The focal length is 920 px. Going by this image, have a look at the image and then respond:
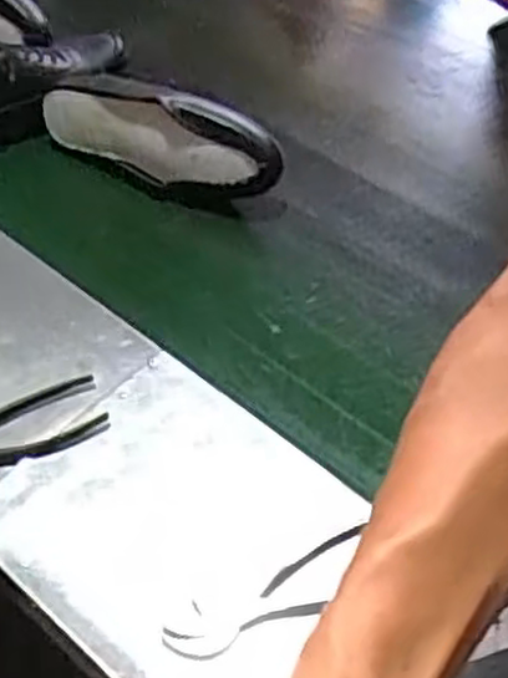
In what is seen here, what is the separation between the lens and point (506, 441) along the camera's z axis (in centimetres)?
34.1

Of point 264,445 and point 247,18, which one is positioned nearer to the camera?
point 264,445

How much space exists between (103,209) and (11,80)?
0.192 metres

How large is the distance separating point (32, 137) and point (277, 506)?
0.561 m

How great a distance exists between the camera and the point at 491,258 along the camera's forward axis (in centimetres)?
92.3

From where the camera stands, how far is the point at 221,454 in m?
0.750

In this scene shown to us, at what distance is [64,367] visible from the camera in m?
0.801

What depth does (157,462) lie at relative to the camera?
743 millimetres

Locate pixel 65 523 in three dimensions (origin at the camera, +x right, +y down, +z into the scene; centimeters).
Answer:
(-14.2, 13.9, 69.9)

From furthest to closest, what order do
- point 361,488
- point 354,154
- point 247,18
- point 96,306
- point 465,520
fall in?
point 247,18
point 354,154
point 96,306
point 361,488
point 465,520

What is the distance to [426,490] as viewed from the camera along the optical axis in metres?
0.335

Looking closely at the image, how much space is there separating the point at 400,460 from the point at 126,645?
0.347 metres

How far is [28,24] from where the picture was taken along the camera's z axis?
3.609 ft

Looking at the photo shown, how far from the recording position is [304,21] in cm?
126.3

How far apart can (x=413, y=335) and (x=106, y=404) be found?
0.938 feet

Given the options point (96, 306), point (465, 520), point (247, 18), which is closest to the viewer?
point (465, 520)

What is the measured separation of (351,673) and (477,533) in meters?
0.074

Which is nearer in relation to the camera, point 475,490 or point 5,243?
point 475,490

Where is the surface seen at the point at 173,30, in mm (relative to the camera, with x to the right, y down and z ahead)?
(-109, -418, 1252)

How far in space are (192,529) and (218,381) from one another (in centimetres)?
15.5

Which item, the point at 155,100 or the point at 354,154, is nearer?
the point at 155,100

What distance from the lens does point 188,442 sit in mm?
759

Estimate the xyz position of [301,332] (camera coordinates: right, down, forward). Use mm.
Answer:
(44, -6, 852)
